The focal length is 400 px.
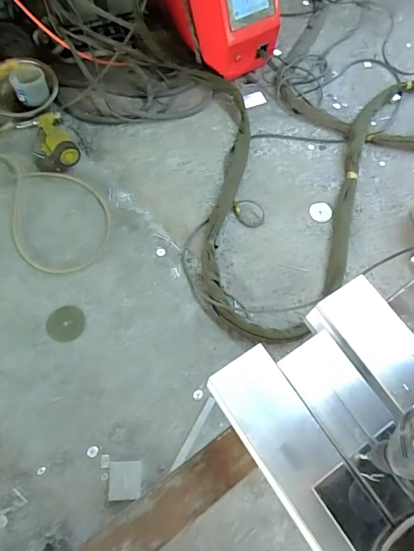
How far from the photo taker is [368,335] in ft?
2.18

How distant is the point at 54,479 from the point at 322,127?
1496mm

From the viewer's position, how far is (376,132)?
153.6cm

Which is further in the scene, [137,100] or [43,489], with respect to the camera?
[137,100]

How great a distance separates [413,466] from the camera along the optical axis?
42.0cm

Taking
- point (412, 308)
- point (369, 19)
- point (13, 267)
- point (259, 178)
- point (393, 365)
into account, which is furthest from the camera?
point (369, 19)

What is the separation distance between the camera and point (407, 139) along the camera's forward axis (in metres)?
1.54

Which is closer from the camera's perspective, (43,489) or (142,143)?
(43,489)

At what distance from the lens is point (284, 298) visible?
4.132 feet

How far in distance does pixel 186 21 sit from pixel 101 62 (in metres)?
0.36

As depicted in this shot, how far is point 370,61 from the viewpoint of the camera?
175.8 cm

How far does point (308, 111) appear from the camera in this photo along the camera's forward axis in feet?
5.18

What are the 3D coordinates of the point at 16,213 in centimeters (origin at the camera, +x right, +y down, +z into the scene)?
(-64.2, -21.0, 133.8)

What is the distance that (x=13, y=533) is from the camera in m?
1.01

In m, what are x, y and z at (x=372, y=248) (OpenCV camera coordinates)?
(0.555, -0.092, 1.334)

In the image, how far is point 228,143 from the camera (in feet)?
4.91

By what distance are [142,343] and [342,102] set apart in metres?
1.26

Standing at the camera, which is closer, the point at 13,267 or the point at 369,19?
the point at 13,267

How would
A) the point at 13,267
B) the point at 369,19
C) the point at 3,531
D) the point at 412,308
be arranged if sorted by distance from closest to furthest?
the point at 412,308 → the point at 3,531 → the point at 13,267 → the point at 369,19

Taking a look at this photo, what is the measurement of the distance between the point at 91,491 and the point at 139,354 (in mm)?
375

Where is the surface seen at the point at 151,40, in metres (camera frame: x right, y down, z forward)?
(-0.211, -0.899, 1.520)

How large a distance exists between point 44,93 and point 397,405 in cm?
149.6

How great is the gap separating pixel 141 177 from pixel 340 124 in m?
0.81
